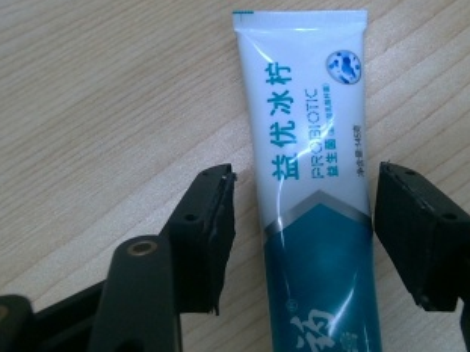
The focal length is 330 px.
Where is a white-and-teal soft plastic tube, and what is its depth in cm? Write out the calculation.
Pixel: (299, 46)
Edge pixels: (258, 183), (365, 178)
Size in the image = √((365 - 258)² + (183 - 178)²) = 107 px
Physical size ≈ 3.3 cm
Distance = focal length · physical size / size in the image = 330 · 3.3 / 107 = 10.2 cm
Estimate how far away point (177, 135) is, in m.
0.122
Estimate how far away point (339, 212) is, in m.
0.100
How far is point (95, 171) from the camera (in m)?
0.123
